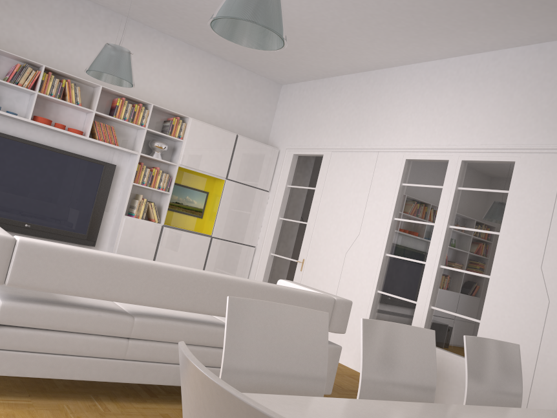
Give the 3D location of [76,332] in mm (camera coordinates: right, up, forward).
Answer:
(-1146, -702, 3272)

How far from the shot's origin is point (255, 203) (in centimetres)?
828

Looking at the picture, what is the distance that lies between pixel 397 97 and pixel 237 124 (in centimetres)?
267

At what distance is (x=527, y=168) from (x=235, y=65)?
4673 mm

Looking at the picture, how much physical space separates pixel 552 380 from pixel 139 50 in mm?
6087

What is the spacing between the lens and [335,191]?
7.18 m

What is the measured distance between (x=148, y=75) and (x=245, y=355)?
627cm

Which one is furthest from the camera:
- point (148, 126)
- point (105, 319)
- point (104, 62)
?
point (148, 126)

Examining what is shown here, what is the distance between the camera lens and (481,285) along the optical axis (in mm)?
5220

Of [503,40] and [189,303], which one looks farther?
[503,40]

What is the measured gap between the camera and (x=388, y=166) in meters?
6.50

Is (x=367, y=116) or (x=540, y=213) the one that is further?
(x=367, y=116)

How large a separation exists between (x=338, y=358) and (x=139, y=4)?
15.9 feet

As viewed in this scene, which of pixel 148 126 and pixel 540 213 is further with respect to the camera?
pixel 148 126

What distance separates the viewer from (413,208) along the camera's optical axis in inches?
241

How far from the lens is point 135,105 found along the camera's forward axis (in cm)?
726

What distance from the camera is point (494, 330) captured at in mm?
4965

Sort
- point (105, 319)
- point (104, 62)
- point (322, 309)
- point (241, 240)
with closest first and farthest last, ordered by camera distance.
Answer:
point (105, 319) → point (322, 309) → point (104, 62) → point (241, 240)

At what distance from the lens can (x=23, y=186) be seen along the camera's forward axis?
22.2 ft

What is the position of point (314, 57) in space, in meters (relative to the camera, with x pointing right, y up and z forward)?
(0.45, 1.90, 7.19)

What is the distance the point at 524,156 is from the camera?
5117 mm

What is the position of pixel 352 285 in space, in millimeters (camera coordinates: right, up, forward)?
(846, -875, 6536)

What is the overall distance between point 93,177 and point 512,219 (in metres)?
4.90
